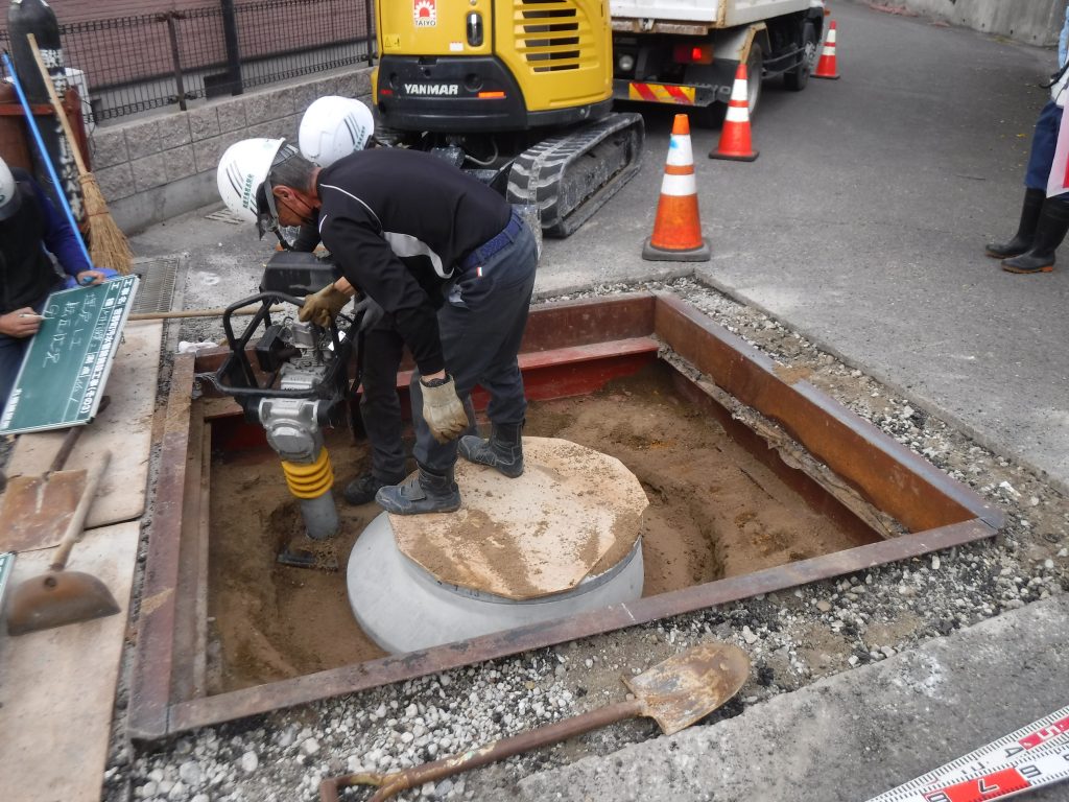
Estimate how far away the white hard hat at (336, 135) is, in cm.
330.5
